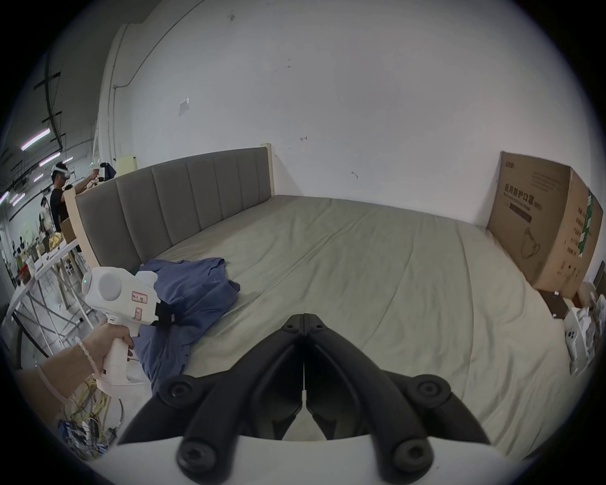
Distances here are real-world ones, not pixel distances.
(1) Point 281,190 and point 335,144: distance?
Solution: approx 51.6 centimeters
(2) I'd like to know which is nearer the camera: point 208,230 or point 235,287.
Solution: The closer one is point 235,287.
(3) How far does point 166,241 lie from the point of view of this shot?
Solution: The camera is 60.9 centimeters from point 166,241.
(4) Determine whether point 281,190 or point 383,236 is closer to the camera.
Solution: I'd say point 383,236.
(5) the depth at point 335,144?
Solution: 96.1 centimeters.
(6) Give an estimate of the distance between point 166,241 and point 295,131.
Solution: Roughly 97.6 centimeters in a straight line.
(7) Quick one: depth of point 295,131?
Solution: Looks like 101.8 centimeters.
